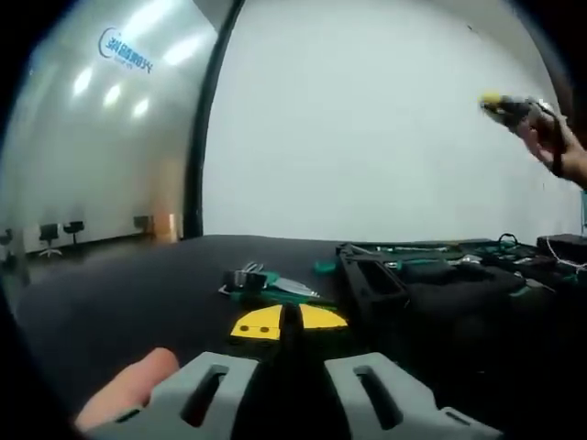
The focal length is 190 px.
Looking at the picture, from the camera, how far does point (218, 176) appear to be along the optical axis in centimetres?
65.8

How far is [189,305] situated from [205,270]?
0.118 metres

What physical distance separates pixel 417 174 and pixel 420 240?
23.4 centimetres

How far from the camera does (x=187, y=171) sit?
0.628 m

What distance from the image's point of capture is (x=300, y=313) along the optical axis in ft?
0.335

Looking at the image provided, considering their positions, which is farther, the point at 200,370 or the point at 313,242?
the point at 313,242

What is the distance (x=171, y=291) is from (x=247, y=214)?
1.571 feet

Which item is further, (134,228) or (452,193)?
(452,193)

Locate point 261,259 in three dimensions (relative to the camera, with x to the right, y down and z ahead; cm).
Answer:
(-7.0, 7.8, 37.6)

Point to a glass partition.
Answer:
(93, 137)

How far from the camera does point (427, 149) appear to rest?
1.841 feet

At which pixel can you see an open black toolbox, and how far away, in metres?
(431, 275), 0.184 metres

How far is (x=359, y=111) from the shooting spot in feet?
1.917

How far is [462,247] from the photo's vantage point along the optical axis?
311 millimetres

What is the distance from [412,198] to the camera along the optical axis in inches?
23.06

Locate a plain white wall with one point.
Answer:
(368, 119)

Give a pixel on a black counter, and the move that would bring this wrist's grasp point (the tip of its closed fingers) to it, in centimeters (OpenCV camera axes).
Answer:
(137, 275), offset (-24.2, 3.4, 8.8)

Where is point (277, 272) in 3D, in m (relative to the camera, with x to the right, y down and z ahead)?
(-0.032, 0.084, 0.305)

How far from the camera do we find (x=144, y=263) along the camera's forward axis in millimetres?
270

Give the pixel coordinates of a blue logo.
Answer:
[127, 48]

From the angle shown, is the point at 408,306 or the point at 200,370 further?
the point at 408,306

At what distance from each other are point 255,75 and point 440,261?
84.9 centimetres
